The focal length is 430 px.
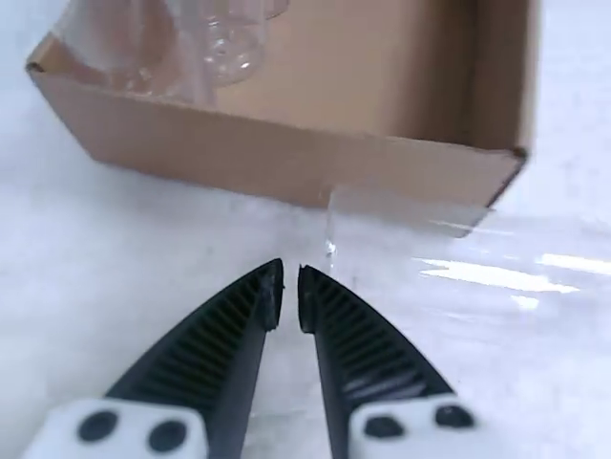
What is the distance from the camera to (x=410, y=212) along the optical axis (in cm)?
18.5

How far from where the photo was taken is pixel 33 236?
0.187 metres

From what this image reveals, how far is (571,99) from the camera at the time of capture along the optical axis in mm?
242

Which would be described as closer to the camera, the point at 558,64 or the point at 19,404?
the point at 19,404

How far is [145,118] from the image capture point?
0.162m

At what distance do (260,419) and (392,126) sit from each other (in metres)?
0.150

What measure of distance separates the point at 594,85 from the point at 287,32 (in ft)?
0.590

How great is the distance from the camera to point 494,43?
0.200m

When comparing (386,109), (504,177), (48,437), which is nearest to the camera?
(48,437)

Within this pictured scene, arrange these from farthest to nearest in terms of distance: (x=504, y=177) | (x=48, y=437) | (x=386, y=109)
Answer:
(x=386, y=109)
(x=504, y=177)
(x=48, y=437)

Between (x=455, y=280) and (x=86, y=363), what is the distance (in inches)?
5.88

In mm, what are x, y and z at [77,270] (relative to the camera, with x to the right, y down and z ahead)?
(-98, 17, 180)

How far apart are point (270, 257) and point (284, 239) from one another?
0.011 m

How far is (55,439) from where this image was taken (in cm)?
6.9

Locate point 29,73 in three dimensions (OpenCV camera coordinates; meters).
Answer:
(-0.102, -0.056, 0.155)

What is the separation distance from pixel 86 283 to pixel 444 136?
17.8 centimetres

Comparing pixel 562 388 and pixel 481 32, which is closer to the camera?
pixel 562 388

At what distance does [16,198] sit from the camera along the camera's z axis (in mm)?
196

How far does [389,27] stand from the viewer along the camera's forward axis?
254mm

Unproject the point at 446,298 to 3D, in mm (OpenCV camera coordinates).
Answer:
(55, 29, 178)

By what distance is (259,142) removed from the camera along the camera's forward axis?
0.523ft

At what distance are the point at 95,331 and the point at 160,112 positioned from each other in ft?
0.288
